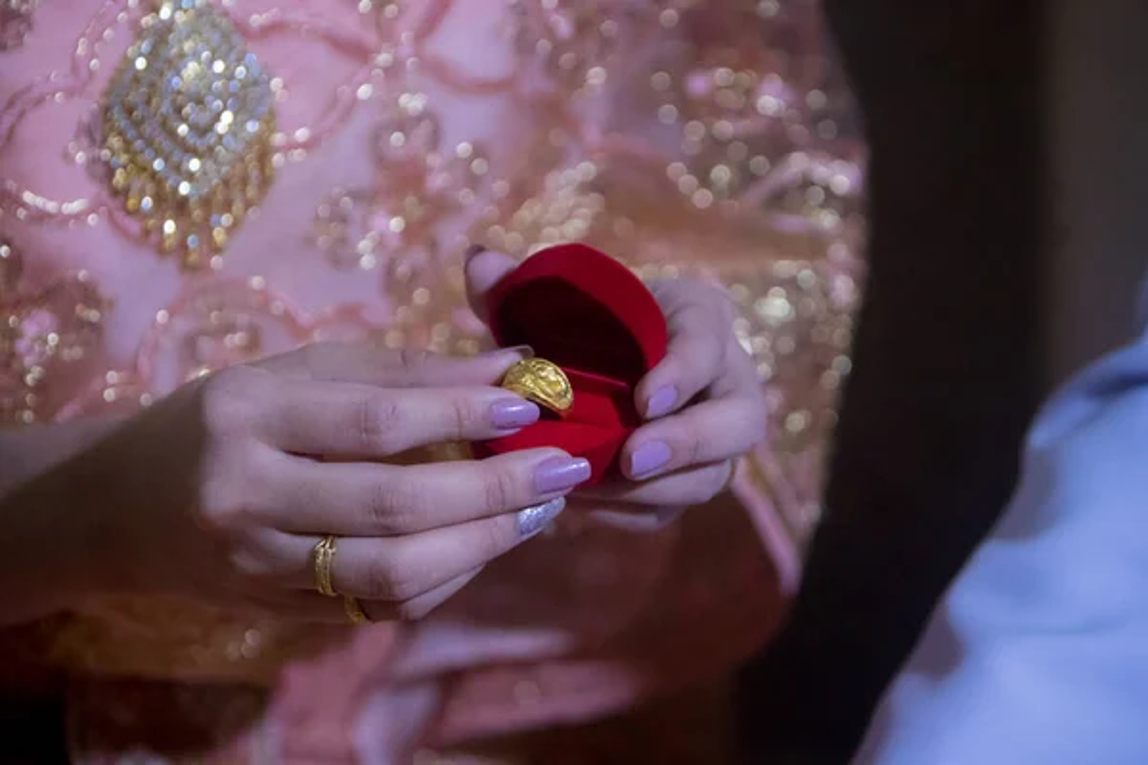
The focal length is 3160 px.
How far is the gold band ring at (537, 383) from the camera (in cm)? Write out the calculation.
Edge pixels: (506, 370), (572, 406)
Physical span ≈ 2.1 cm
Span in the image = √((572 - 506)² + (406 - 370)²) = 75 px
Depth = focal length × physical span / span in the image = 3160 × 2.1 / 75 = 88.5 cm
